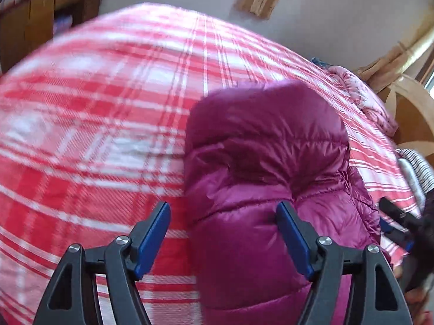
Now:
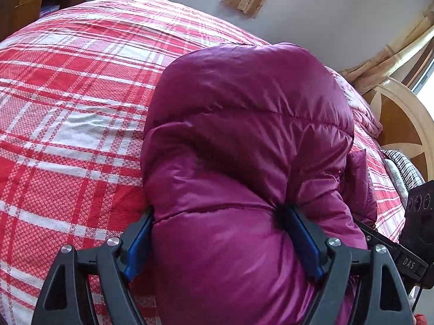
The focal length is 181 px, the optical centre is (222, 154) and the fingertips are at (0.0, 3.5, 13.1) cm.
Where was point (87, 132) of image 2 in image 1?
[133, 154]
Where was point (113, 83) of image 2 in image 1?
[148, 108]
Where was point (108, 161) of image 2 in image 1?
[154, 177]
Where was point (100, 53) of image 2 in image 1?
[130, 78]
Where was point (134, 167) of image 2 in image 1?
[175, 182]
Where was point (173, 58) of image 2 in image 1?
[196, 80]
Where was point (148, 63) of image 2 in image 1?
[175, 85]
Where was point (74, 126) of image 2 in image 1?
[121, 150]
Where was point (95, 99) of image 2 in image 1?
[134, 124]
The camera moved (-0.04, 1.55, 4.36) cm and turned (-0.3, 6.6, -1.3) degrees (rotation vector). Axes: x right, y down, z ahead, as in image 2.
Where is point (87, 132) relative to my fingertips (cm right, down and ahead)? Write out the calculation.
Same point in image 1: (133, 154)
Lens distortion: too large to triangulate
Depth by eye ≈ 12.0 cm
Right of the camera ≈ -11.3 cm
Down from the camera ≈ -1.9 cm
Offset = (right, down, depth) − fingertips = (-11.3, -1.9, 12.0) − (0.0, 3.5, 13.1) = (-11.3, -5.4, -1.1) cm
Would closing now pinch that exact spot? no
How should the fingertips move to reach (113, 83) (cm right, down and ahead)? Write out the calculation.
Same point in image 1: (148, 108)
Lens distortion: too large to triangulate
Depth by eye ≈ 16.5 cm
Right of the camera ≈ -12.2 cm
Down from the camera ≈ -7.9 cm
Offset = (right, down, depth) − fingertips = (-12.2, -7.9, 16.5) − (0.0, 3.5, 13.1) = (-12.2, -11.4, 3.4) cm
Would closing now pinch that exact spot? no
